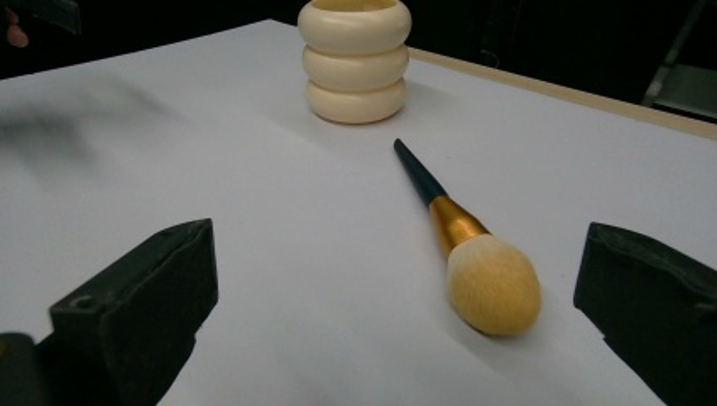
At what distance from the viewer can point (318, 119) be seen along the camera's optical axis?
36.6 cm

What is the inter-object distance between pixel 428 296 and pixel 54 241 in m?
0.245

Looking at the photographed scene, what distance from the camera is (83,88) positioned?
0.444 meters

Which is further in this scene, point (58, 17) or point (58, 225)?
point (58, 17)

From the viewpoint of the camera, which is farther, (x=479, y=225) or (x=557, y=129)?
(x=557, y=129)

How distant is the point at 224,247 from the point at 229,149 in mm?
124

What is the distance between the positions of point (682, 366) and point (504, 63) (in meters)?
1.875

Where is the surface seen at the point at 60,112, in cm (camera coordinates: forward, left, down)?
(39.3, 32.1, -9.7)

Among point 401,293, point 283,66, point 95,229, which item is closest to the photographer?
point 401,293

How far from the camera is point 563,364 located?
0.557 feet

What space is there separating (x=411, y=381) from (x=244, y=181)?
0.635ft

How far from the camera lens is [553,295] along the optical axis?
200 millimetres

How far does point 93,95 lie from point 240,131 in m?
0.221

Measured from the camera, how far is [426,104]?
39.0cm

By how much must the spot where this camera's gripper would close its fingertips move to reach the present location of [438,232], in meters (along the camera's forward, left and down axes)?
(0.112, -0.041, 0.012)

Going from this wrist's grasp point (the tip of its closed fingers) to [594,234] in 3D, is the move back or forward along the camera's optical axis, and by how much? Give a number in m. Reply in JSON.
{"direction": "back", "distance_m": 0.034}

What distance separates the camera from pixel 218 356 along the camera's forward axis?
178 mm

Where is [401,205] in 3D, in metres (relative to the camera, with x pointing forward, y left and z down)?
(0.261, -0.031, 0.002)

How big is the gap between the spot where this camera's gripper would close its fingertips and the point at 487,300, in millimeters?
87

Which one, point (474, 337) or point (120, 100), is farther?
point (120, 100)

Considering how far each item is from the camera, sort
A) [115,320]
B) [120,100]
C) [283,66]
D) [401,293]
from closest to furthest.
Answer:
[115,320] < [401,293] < [120,100] < [283,66]

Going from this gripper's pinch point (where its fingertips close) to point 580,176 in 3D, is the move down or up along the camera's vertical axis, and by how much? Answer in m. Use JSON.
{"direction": "up", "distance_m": 0.027}

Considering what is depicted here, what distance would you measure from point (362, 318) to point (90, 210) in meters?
0.218

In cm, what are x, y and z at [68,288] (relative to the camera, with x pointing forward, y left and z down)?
(21.2, 16.8, 5.0)

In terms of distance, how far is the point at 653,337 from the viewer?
2.63 inches

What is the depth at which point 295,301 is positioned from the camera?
201 millimetres

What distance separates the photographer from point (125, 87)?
0.444 metres
